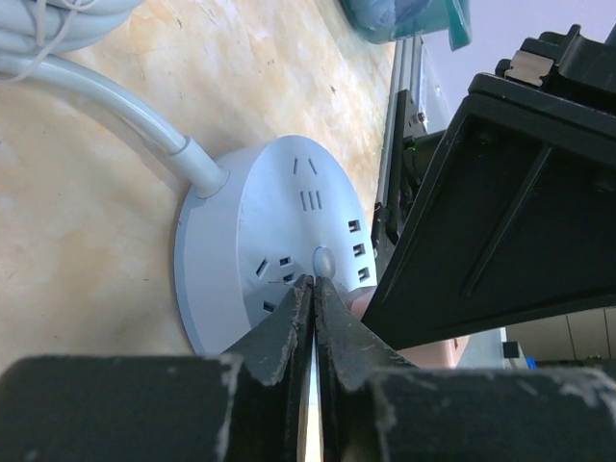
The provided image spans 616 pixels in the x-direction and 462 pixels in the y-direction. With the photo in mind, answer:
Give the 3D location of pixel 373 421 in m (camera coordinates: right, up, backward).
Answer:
(0.006, -0.016, -0.035)

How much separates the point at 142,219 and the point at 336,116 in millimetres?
186

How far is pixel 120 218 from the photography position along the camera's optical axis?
0.423ft

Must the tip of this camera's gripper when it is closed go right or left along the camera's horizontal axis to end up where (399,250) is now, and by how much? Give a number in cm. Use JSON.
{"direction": "right", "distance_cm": 2.7}

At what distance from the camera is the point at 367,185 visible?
318mm

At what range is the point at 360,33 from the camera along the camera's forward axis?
36.0cm

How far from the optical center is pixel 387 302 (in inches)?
5.14

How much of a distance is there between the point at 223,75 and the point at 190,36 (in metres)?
0.022

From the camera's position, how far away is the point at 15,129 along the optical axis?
107 mm

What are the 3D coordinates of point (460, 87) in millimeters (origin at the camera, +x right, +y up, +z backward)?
(242, 228, -654)

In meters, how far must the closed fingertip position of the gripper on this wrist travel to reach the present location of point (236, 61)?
0.116

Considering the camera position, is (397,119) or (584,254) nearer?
(584,254)

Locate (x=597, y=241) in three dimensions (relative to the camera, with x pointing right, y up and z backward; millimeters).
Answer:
(71, -2, -101)

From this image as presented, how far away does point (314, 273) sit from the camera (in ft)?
0.545

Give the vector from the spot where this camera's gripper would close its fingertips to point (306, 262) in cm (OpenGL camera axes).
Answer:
(-0.1, 0.7, -1.4)

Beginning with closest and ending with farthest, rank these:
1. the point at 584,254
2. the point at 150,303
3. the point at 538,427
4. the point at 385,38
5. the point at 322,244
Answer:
1. the point at 538,427
2. the point at 584,254
3. the point at 150,303
4. the point at 322,244
5. the point at 385,38

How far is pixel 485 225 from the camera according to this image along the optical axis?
0.113m

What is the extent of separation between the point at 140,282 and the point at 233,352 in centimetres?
6.3

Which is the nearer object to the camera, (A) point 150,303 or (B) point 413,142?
(A) point 150,303

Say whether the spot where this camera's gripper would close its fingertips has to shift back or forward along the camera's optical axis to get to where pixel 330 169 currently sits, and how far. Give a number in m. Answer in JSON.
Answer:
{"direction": "forward", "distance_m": 0.043}

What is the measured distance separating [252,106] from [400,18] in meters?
0.212

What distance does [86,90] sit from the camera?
0.118 meters

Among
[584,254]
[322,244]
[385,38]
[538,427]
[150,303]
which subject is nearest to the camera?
[538,427]

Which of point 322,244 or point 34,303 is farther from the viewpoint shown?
point 322,244

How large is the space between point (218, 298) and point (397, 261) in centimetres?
5.7

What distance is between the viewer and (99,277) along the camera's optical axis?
0.119 meters

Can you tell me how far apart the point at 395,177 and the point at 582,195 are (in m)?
0.257
